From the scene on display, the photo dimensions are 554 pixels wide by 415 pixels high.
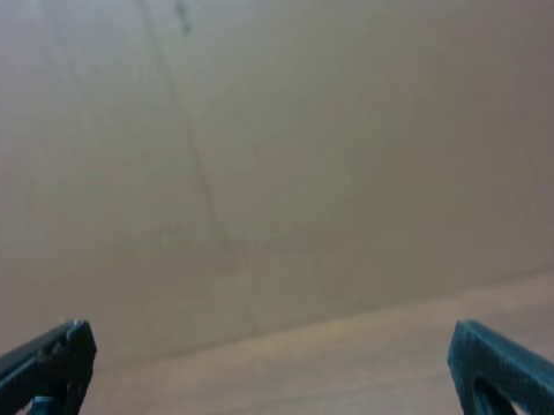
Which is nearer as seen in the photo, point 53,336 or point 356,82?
point 53,336

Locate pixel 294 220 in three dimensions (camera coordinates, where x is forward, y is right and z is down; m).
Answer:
(0.618, 0.029, 0.022)

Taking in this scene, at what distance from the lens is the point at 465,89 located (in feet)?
1.792

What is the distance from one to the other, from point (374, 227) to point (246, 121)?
0.270 meters

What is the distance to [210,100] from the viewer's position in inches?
21.61

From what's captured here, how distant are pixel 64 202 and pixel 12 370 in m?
0.613

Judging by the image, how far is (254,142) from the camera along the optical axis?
0.571 meters

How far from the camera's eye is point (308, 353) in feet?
2.020

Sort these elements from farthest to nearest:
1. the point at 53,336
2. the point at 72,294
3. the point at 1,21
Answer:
the point at 72,294
the point at 1,21
the point at 53,336

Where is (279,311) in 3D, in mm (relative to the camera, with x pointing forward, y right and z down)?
(680, 5, 189)

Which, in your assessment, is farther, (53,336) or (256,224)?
(256,224)

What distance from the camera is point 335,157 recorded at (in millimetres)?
581

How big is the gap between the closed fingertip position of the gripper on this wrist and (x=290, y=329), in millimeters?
621

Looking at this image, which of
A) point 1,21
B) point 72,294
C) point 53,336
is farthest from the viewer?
point 72,294

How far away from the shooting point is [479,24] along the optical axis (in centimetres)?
51.6

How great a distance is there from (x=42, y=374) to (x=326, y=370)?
1.822ft

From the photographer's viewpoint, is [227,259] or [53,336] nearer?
[53,336]

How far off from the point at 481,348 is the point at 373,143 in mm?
518

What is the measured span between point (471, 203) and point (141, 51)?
55.6 cm

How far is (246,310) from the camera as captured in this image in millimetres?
678

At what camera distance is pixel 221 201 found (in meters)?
0.604

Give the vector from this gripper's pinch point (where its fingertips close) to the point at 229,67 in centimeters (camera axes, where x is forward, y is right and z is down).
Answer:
(43.8, -6.6, -23.5)

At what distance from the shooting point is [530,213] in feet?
2.016

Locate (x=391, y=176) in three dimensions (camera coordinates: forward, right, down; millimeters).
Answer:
(593, 180, -48)

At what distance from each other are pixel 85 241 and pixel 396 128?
21.13 inches

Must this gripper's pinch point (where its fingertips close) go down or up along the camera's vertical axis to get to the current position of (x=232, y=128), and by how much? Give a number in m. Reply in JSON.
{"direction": "up", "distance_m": 0.154}

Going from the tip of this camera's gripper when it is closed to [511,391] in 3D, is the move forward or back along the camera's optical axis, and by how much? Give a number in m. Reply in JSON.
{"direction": "back", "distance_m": 0.022}
